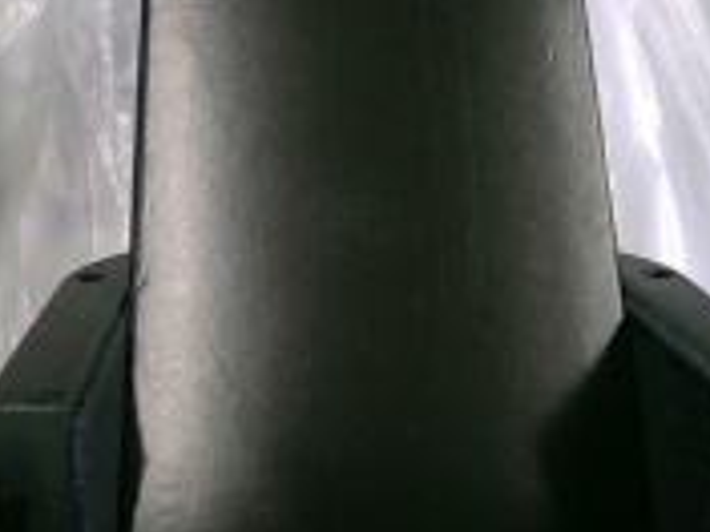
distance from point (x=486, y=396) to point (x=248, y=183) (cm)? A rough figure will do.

Around 3 cm

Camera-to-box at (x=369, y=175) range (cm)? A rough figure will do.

Around 9 cm

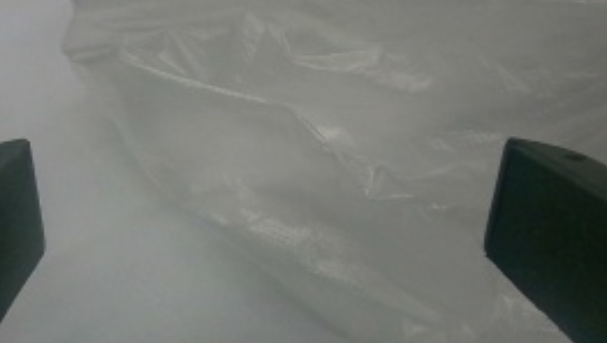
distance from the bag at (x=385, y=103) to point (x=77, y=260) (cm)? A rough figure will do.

Around 9 cm

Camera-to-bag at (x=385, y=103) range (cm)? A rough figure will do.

Around 13 cm

